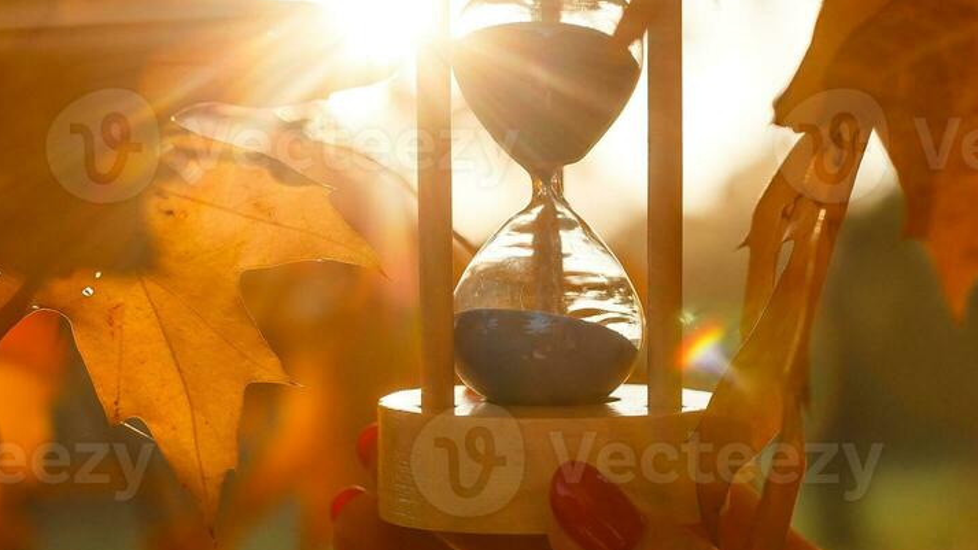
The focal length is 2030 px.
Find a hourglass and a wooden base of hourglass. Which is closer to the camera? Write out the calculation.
Hourglass: pixel (545, 269), depth ≈ 38.8 cm
Wooden base of hourglass: pixel (528, 451), depth ≈ 34.2 cm
Depths: 34.2 < 38.8
Closer: wooden base of hourglass
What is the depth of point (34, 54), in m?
0.265
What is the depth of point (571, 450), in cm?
34.2
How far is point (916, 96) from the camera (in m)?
0.249
